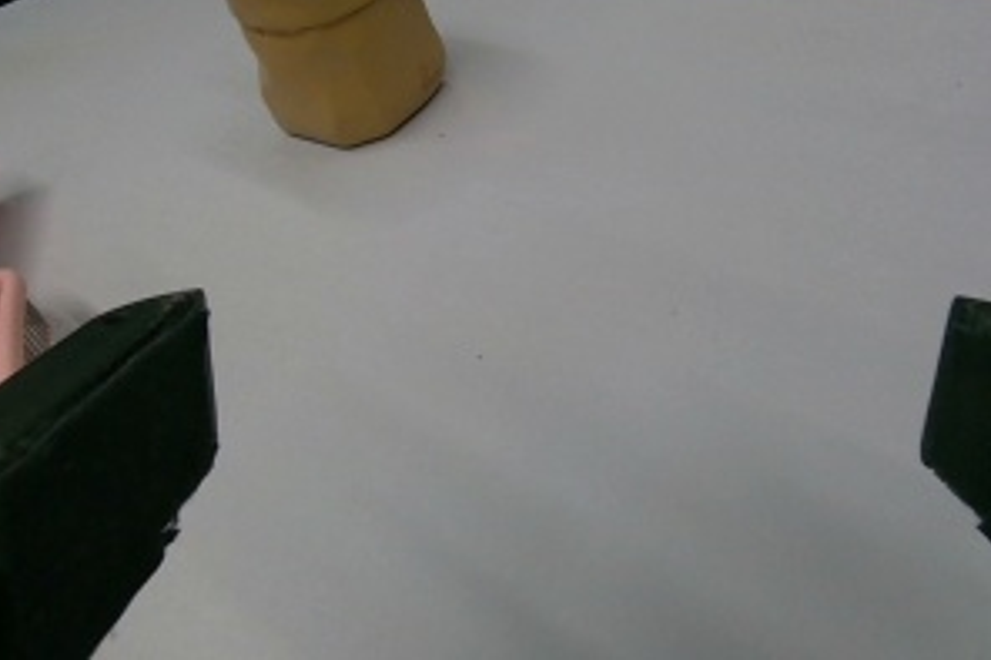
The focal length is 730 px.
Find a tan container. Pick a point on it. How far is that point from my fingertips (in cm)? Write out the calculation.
Where the fingertips would meet: pixel (551, 313), depth ~ 11.2 cm
Tan container: pixel (339, 31), depth ~ 28.6 cm
Forward = object depth - fingertip depth = 28.6 - 11.2 = 17.4 cm
Right of the fingertips ~ -6.9 cm
Down from the fingertips ~ -9.8 cm
Distance = sqrt(forward**2 + right**2 + down**2) = sqrt(17.4**2 + (-6.9)**2 + (-9.8)**2) = 21.1 cm
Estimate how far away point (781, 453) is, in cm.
18.2
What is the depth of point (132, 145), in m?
0.359
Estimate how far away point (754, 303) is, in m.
0.220
